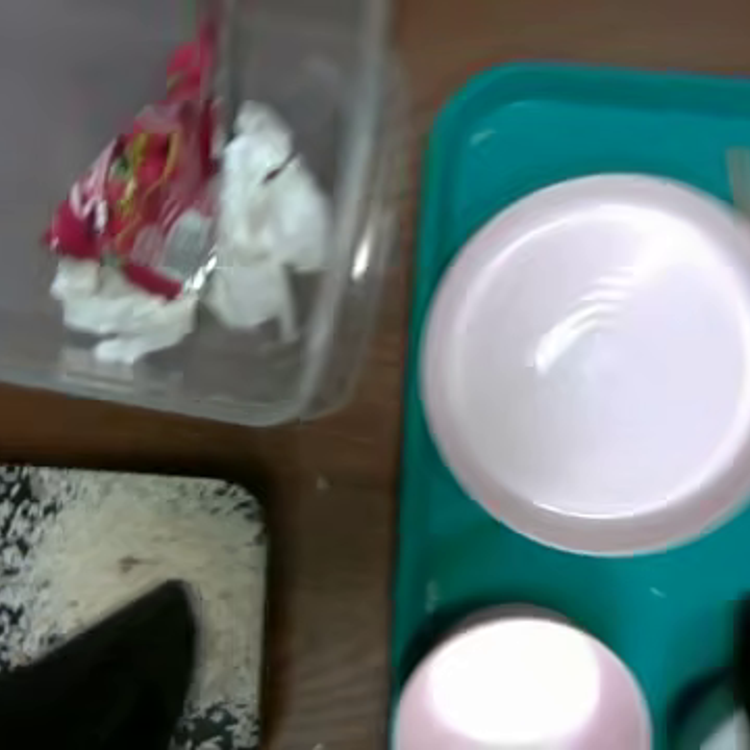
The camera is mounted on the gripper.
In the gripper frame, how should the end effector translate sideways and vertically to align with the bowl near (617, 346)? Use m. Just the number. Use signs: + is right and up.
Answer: (0.076, -0.066)
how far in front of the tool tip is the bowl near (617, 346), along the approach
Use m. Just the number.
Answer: 0.247
